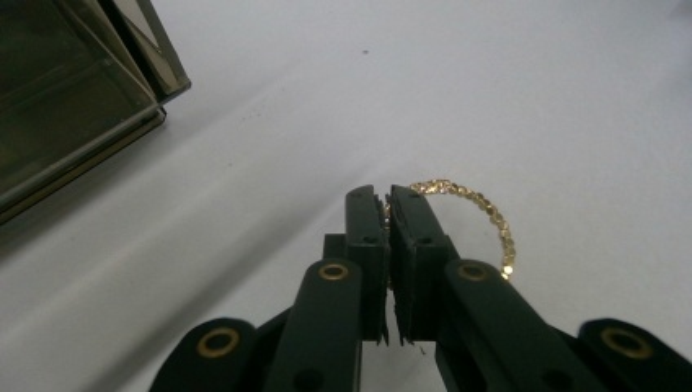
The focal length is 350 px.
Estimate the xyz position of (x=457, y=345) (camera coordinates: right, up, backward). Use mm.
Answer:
(23, -30, -71)

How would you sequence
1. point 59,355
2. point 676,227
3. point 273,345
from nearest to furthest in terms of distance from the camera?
point 273,345
point 59,355
point 676,227

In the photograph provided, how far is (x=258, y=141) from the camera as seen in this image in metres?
0.153

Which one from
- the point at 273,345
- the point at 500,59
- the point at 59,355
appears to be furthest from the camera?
the point at 500,59

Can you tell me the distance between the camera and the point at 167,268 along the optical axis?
12.7cm

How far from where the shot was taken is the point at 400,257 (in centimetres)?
8.7

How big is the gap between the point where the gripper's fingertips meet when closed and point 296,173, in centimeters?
4.9

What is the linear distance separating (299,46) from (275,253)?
0.362 feet

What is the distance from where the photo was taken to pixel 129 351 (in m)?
0.114

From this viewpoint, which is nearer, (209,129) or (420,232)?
(420,232)

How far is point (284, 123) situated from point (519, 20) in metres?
0.146

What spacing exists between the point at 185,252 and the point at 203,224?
1.2 cm

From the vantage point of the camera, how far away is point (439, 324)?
3.11 inches

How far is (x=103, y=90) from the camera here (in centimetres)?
12.9

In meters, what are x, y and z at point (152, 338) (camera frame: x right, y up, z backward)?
(-0.064, -0.048, -0.116)

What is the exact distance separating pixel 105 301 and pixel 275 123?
94mm

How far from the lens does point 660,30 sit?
0.196 meters

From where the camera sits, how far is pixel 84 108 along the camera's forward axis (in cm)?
12.7

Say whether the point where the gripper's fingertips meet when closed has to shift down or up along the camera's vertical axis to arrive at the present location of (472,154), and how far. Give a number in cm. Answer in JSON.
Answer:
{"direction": "up", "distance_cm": 2.5}

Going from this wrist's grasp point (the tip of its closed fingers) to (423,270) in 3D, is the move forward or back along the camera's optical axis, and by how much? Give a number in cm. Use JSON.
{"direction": "back", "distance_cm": 3.4}

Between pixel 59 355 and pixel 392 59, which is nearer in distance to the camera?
pixel 59 355

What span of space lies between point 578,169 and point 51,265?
8.34 inches

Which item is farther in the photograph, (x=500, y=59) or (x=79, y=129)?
(x=500, y=59)

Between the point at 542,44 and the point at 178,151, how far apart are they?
0.191 meters

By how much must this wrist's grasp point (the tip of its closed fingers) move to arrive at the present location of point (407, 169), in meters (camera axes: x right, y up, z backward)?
(0.016, 0.018, -0.037)

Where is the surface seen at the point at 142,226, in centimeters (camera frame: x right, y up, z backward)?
(-7.7, -1.2, -13.4)

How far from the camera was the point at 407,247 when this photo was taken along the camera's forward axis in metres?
0.081
